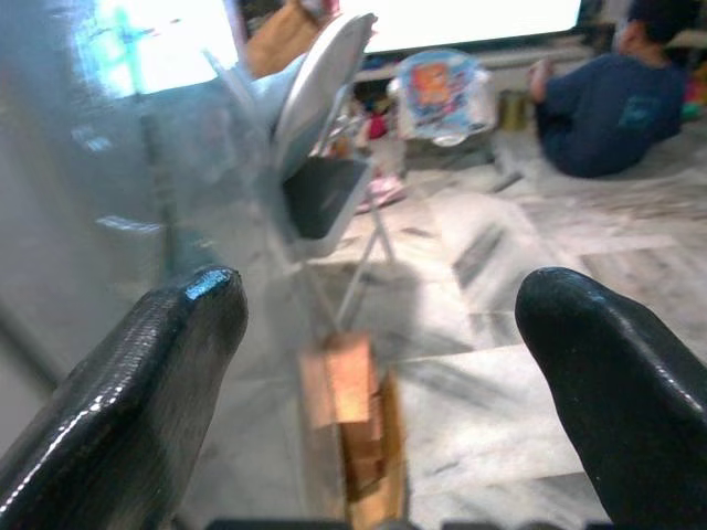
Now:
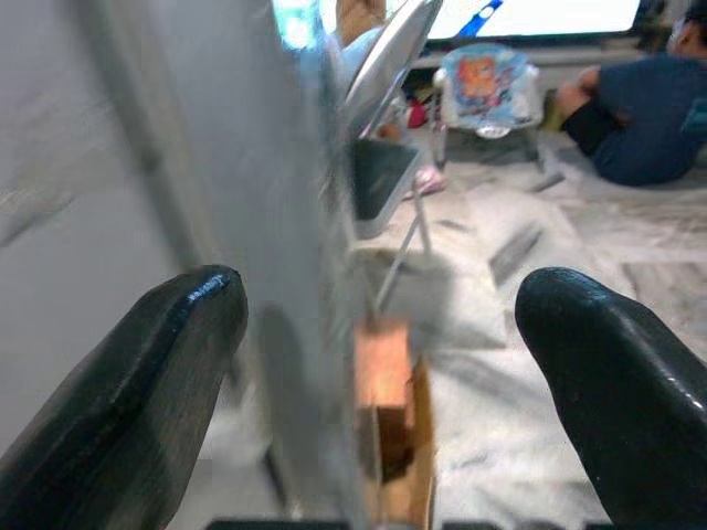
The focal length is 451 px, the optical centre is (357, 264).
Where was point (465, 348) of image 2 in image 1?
[434, 354]
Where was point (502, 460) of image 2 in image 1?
[473, 464]
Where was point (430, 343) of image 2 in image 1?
[398, 353]
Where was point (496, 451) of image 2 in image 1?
[467, 455]
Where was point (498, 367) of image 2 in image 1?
[467, 370]
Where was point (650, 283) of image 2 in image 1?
[608, 272]
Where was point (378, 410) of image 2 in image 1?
[340, 427]
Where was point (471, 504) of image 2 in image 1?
[445, 510]
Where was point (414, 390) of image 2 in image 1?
[382, 402]
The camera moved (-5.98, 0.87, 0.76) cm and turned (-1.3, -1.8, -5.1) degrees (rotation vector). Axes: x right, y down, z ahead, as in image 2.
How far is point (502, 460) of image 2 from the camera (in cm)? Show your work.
Same point in image 1: (473, 464)
Lens distortion: small
With the camera's turn undone = (473, 464) rotated by (1.3, 1.8, 5.1) degrees = (469, 464)
Disparity in x = 469 - 502 = -33 px
Pixels from centre = 469 - 357 = 112 px
Depth = (focal length · move right - pixels from centre · move ahead) / disparity = (451 · (-5.98) - 112 · 0.76) / (-33) = (-2696.98 - 85.12) / (-33) = -2782.1 / (-33) = 84.3 cm
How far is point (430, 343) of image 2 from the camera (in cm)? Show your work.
Same point in image 1: (398, 353)
Lens distortion: small
With the camera's turn undone = (398, 353) rotated by (1.3, 1.8, 5.1) degrees = (404, 347)
Disparity in x = 404 - 430 = -26 px
Pixels from centre = 404 - 357 = 47 px
Depth = (focal length · move right - pixels from centre · move ahead) / disparity = (451 · (-5.98) - 47 · 0.76) / (-26) = (-2696.98 - 35.72) / (-26) = -2732.7 / (-26) = 105.1 cm
